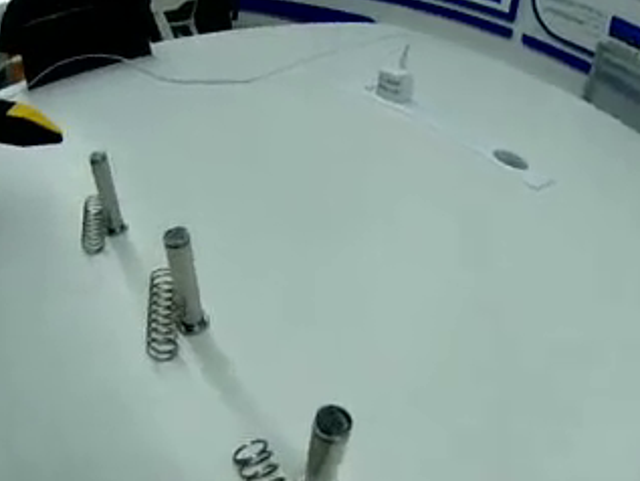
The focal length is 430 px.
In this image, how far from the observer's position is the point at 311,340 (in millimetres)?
205

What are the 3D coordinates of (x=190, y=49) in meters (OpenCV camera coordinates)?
(-0.222, -0.349, 0.685)

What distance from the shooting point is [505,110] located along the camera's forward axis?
1.842 ft

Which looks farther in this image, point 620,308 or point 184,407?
point 620,308

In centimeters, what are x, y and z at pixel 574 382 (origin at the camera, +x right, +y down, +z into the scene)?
(14.2, 7.2, 19.5)

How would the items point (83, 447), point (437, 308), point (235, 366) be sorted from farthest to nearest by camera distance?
point (437, 308)
point (235, 366)
point (83, 447)

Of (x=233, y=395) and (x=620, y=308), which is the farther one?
(x=620, y=308)

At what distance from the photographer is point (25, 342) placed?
18.5 cm

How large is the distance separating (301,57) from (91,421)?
2.044 feet

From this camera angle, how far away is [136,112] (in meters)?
0.44

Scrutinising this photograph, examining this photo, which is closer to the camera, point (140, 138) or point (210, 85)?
point (140, 138)

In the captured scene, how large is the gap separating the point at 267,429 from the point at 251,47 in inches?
27.15

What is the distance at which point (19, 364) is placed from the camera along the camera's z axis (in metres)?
0.17

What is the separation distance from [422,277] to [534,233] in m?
0.12

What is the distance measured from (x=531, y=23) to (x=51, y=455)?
236.8 centimetres

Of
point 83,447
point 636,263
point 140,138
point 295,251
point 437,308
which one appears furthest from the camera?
point 140,138

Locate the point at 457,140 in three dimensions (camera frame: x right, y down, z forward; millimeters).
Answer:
(144, -110, 430)

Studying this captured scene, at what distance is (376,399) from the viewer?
181 millimetres

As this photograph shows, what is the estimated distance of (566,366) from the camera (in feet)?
0.67

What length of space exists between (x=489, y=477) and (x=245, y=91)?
470mm

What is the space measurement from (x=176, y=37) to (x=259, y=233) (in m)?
2.28

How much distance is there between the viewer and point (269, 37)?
0.78 m

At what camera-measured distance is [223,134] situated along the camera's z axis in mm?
387
